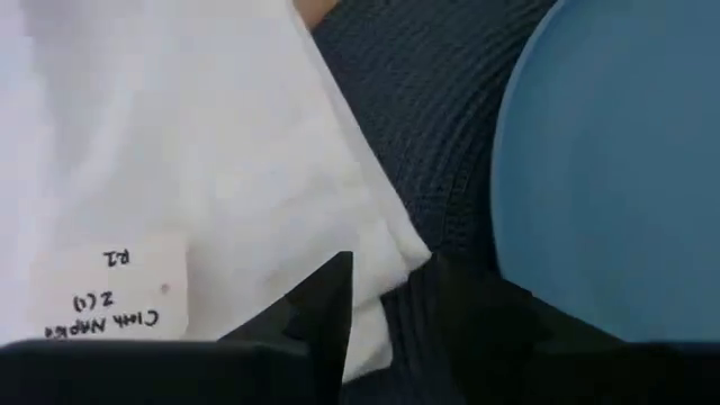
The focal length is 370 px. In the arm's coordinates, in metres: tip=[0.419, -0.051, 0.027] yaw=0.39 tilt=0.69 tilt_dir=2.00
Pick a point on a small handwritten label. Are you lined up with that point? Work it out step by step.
Small handwritten label: at (107, 294)
Going straight down, the gripper lands at: (393, 281)
Error right in the picture ≈ -0.096 m
Error up in the picture ≈ -0.006 m
Picture right, in the arm's axes = (cos(yaw), sin(yaw)) = (cos(0.39), sin(0.39)) = (0.925, 0.380)
Picture up, in the arm's axes = (-sin(yaw), cos(yaw)) = (-0.380, 0.925)
Move = error right × picture right + error up × picture up = -0.096 × (0.925, 0.380) + (-0.006) × (-0.380, 0.925) = (-0.087, -0.042) m
New position = tip + move = (0.419, -0.051) + (-0.087, -0.042) = (0.332, -0.093) m
Distance to move = √((-0.087)² + (-0.042)²) = 0.097 m
Lined up (within 0.02 m)? 0.097 ≥ 0.02, so no
